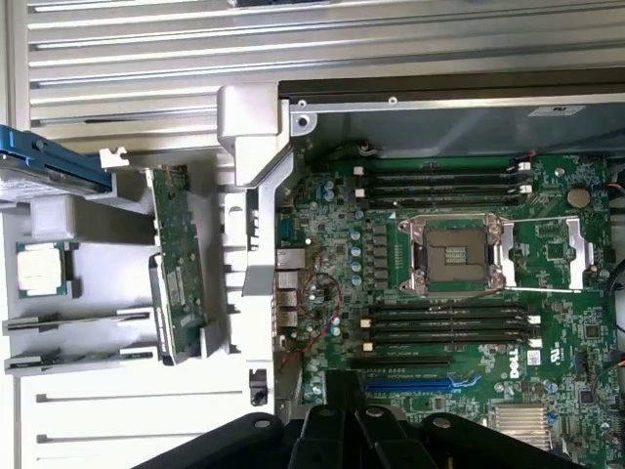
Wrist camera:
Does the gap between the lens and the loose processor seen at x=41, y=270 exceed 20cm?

Yes.

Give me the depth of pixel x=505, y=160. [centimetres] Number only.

35.2

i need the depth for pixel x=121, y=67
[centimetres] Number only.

39.5

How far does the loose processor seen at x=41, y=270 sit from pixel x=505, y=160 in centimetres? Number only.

45.1

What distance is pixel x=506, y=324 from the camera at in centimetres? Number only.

34.6

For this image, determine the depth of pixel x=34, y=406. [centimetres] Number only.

38.3

